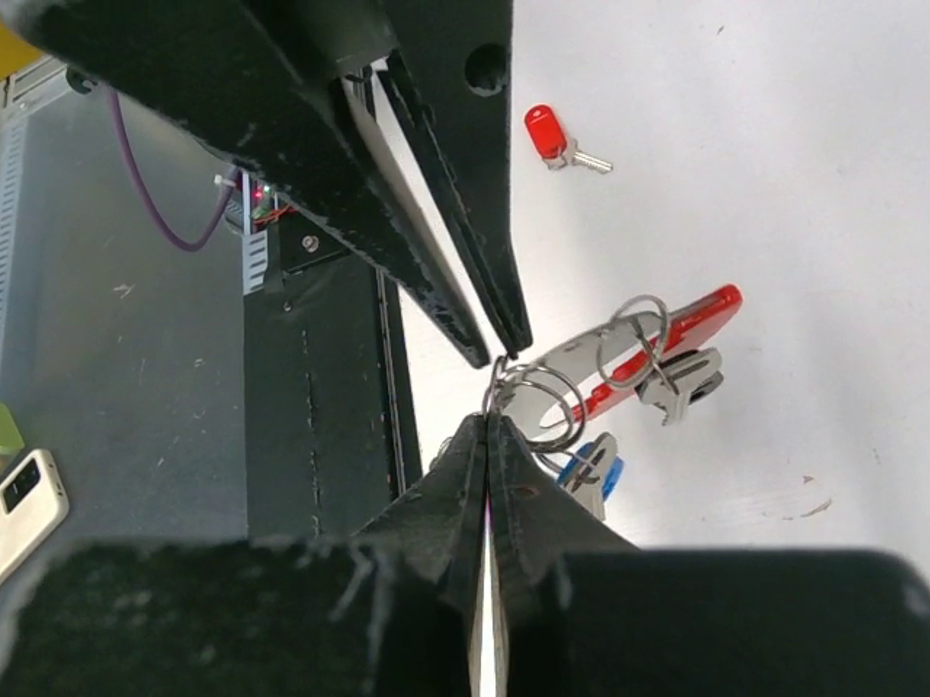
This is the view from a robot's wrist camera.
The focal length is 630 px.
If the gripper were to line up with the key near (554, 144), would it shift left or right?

right

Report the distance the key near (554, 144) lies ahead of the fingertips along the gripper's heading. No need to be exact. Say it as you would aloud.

thirty-two centimetres

